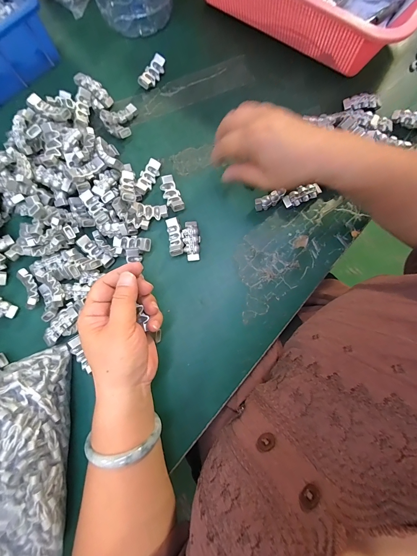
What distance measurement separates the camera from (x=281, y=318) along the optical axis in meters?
0.31

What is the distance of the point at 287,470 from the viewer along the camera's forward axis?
17.5cm

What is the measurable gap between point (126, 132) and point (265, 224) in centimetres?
21.4

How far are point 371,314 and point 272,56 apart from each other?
371 mm

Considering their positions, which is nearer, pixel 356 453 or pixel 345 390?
pixel 356 453

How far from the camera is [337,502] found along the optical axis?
149mm

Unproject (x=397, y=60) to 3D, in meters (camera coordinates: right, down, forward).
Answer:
(0.259, -0.299, 0.362)

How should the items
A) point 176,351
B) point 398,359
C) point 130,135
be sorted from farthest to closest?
point 130,135 > point 176,351 > point 398,359

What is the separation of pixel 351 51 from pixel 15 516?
590 mm

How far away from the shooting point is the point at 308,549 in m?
0.13

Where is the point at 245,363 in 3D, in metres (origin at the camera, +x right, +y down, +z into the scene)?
(0.043, 0.098, 0.302)

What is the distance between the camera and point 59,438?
0.27 metres

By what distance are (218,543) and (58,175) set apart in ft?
1.22

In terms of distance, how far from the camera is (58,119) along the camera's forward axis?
12.45 inches

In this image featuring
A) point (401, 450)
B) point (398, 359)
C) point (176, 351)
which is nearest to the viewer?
point (401, 450)

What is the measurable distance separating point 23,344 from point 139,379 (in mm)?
180

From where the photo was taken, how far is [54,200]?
0.32m

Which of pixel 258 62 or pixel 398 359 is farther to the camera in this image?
pixel 258 62

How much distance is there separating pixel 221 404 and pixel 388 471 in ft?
0.57

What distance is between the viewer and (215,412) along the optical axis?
29.1cm

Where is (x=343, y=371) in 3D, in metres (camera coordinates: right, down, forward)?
(0.098, 0.068, 0.191)

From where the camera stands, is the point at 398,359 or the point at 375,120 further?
the point at 375,120

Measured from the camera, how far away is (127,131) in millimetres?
338
